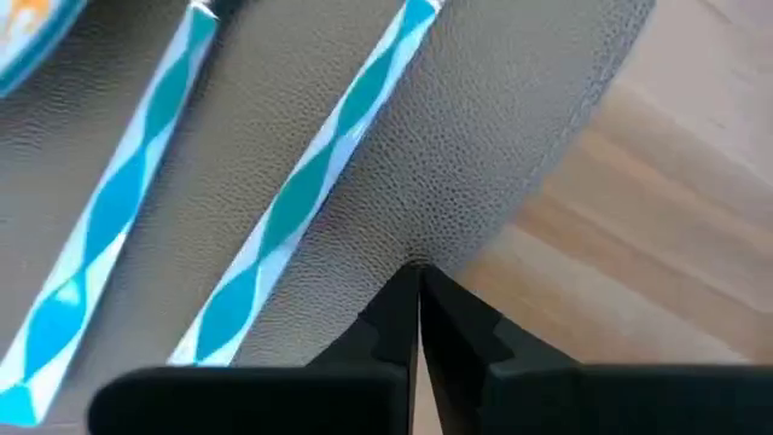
[INFO] wrist-cam fingertip alignment to the teal-striped handle located at (39, 357): 10.4 centimeters left and 1.6 centimeters down
